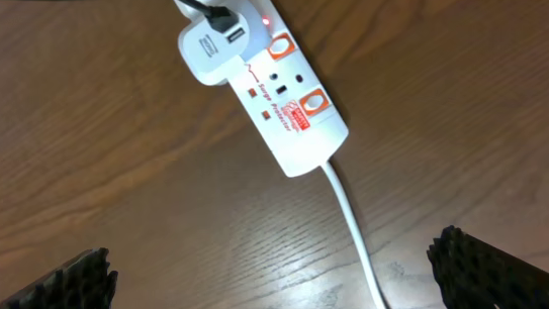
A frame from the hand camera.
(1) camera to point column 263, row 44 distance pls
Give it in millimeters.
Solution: 245 millimeters or so.
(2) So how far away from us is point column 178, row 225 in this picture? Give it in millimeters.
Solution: 335 millimeters from the camera.
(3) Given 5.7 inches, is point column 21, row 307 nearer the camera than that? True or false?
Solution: true
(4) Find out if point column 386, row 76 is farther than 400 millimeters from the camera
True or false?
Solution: false
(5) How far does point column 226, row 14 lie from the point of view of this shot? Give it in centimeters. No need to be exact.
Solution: It's 21 centimeters away.
